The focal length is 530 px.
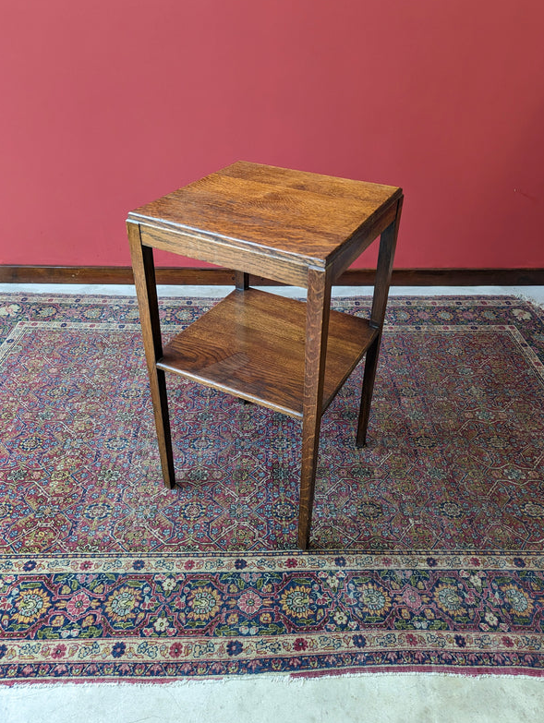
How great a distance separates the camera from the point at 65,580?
1.46 metres

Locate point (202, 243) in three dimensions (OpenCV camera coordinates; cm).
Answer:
(-16, -27, 122)

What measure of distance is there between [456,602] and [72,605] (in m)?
1.02

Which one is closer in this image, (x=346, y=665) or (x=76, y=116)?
(x=346, y=665)

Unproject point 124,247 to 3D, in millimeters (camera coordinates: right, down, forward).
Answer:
(-755, -581, 2719)

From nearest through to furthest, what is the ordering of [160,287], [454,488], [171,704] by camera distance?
1. [171,704]
2. [454,488]
3. [160,287]

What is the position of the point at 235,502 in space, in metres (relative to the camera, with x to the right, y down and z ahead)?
(-0.12, 0.45, 1.69)

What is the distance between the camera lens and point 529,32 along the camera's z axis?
225cm

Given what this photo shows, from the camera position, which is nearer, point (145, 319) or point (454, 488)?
point (145, 319)

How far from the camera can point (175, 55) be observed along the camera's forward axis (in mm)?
2296

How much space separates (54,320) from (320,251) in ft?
5.96

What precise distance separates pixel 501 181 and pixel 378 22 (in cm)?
94

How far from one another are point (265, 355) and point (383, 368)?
0.91m

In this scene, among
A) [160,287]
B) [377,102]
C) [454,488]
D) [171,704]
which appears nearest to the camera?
[171,704]

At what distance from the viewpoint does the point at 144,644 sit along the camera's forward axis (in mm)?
1327

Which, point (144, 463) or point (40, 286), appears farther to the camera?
point (40, 286)

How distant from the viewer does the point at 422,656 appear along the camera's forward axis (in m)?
1.31

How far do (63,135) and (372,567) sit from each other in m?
2.28

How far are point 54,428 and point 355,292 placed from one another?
1.61 meters

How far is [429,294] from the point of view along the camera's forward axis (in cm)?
277

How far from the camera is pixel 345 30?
7.31 ft

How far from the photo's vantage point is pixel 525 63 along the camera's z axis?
90.9 inches

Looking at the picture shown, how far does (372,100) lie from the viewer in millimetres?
2378
